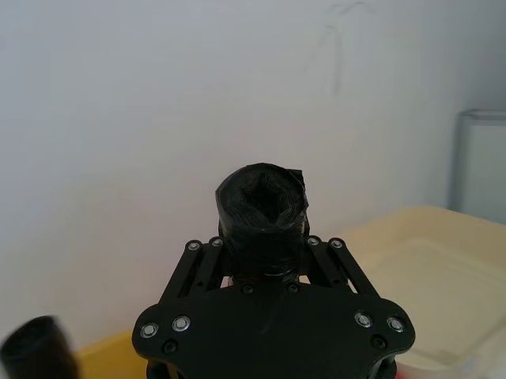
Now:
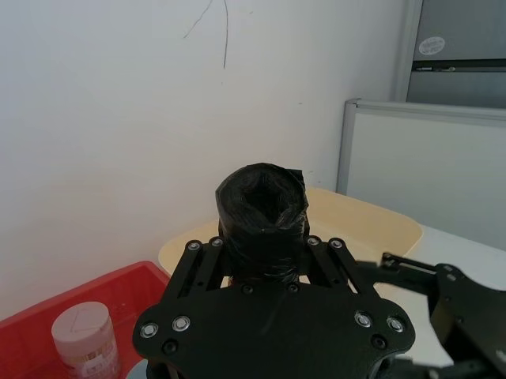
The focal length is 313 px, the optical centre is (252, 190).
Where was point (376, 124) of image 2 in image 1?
[499, 136]
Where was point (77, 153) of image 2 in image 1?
[215, 184]
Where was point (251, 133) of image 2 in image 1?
[360, 156]
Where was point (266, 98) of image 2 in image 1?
[374, 121]
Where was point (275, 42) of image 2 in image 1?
[383, 66]
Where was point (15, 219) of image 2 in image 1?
[172, 239]
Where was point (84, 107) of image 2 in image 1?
[222, 145]
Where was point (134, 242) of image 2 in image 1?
hidden
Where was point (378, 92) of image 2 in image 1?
[497, 100]
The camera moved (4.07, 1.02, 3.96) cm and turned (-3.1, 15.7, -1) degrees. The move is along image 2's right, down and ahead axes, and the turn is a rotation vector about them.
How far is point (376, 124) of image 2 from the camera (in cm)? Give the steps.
Match in image 1: (499, 136)
Lens distortion: small
With the camera's turn undone = (499, 136) rotated by (3.1, -15.7, 1) degrees = (385, 131)
Parallax in x = 385 - 376 = 9 px, too small to triangulate
Estimated depth: about 74.8 cm
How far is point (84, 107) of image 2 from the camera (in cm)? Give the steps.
Match in image 1: (222, 145)
Lens distortion: small
With the camera's turn undone = (222, 145) rotated by (3.1, -15.7, 1) degrees = (131, 122)
Parallax in x = 131 - 84 = 47 px
Pixels from centre = 131 - 252 = -121 px
Depth = (focal length * move right - pixels from centre * move ahead) / parallax = (313 * 4.07 - (-121) * 3.96) / 47 = (1273.91 - (-479.16)) / 47 = 1753.07 / 47 = 37.3 cm
